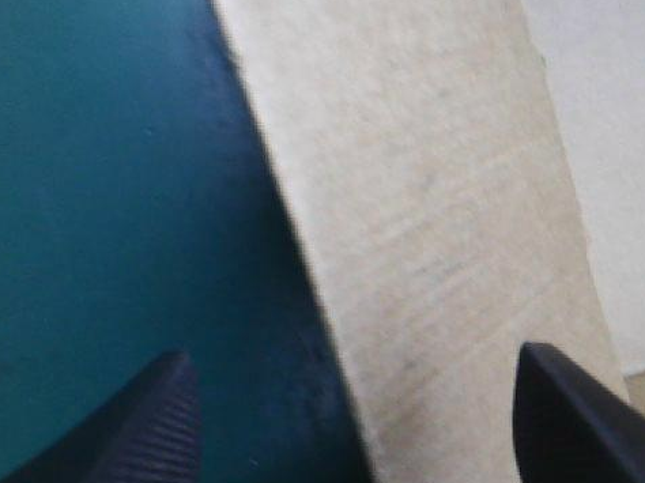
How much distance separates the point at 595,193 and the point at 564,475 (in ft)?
0.619

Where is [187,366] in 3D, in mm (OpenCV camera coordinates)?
(-22, 20, 112)

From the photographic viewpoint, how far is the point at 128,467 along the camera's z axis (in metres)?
0.088

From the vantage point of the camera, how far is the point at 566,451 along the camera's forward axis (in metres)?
0.095

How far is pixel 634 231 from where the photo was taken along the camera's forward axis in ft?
0.870

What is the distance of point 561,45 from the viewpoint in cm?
25.4

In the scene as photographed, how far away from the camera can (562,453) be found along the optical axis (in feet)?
0.315

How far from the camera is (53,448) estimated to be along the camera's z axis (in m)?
0.087

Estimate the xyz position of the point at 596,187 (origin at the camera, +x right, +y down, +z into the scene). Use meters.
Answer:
(0.108, -0.022, 0.262)

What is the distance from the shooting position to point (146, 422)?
0.308 feet

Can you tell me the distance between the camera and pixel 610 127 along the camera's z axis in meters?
0.259

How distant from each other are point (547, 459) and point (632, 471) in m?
0.026

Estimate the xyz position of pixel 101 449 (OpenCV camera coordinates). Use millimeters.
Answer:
(-27, 26, 86)

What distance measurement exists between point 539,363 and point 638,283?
18.6 centimetres

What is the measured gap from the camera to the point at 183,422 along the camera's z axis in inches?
4.28
